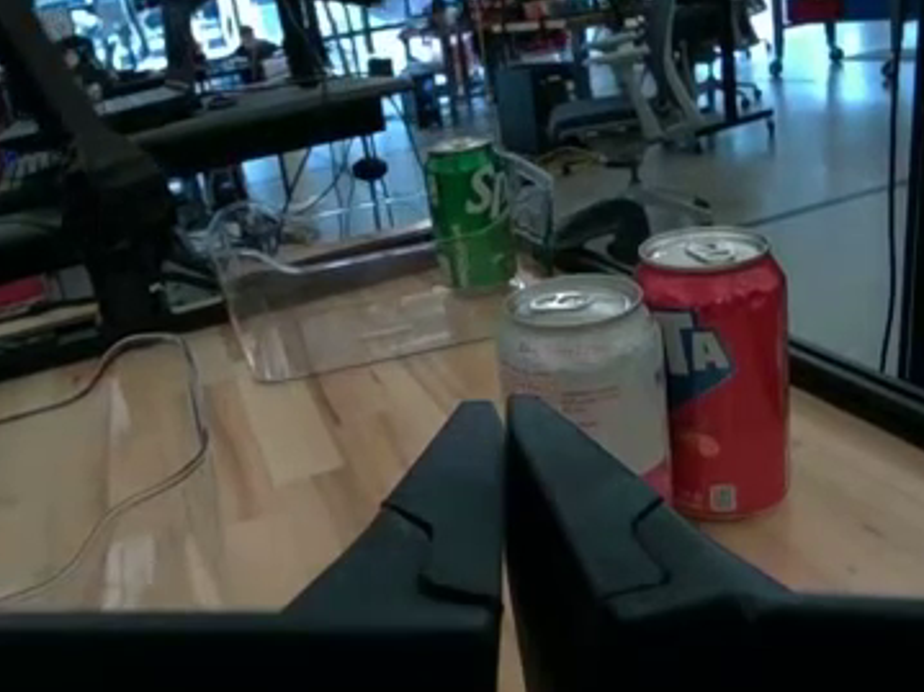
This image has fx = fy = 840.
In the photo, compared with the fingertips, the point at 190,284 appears higher.
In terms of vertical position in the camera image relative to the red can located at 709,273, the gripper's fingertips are further down.
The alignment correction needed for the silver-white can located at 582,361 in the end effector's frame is 6.0cm to the right and 8.1cm down.
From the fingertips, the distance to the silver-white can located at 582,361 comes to 21.8cm.
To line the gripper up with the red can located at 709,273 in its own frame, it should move 11.7cm to the right and 5.7cm down.
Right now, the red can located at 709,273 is 26.0cm from the gripper tips.
